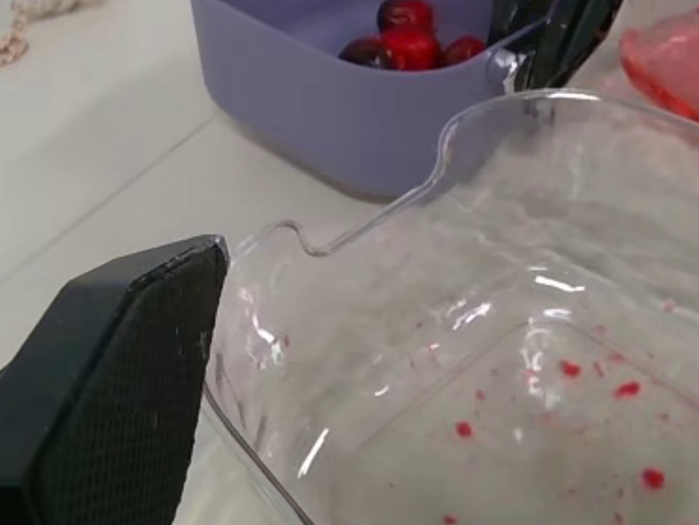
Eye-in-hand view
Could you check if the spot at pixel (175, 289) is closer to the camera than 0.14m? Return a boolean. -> True
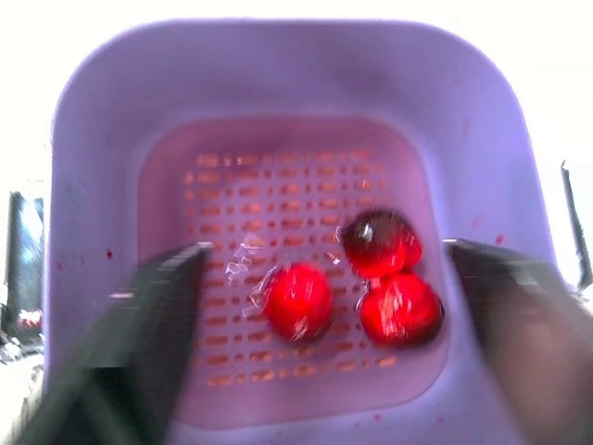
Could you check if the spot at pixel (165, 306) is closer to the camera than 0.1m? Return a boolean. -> True
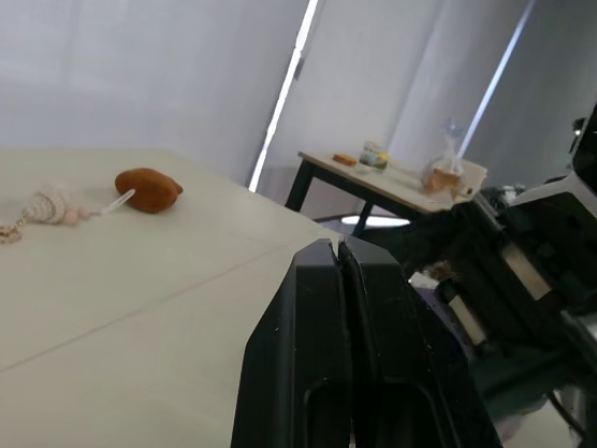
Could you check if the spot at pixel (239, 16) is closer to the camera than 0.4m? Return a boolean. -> False
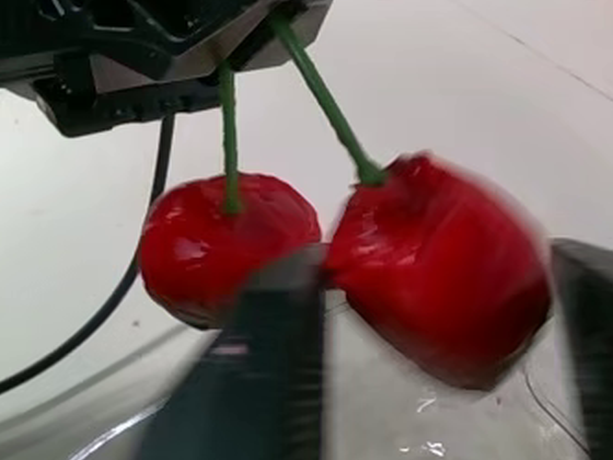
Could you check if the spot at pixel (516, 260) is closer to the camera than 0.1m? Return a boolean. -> True
